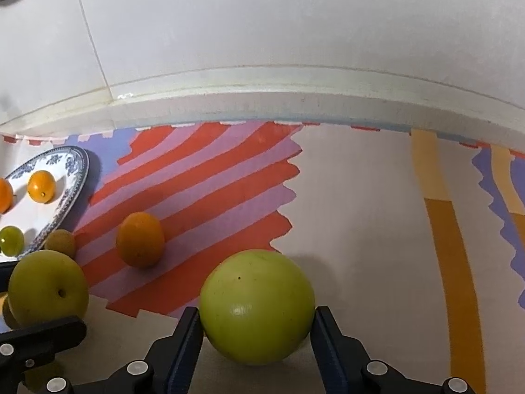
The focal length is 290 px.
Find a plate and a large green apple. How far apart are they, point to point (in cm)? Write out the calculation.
Plate: pixel (67, 162), depth ≈ 26.0 cm
Large green apple: pixel (256, 303), depth ≈ 9.8 cm
Offset across the image ≈ 23.4 cm
Depth offset = 26.0 - 9.8 = 16.2 cm
Total distance = √(offset across the image² + depth offset²) = √(23.4² + 16.2²) = 28.5 cm
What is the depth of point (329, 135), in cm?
22.8
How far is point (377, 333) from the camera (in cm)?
13.1
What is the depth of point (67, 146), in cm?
27.9
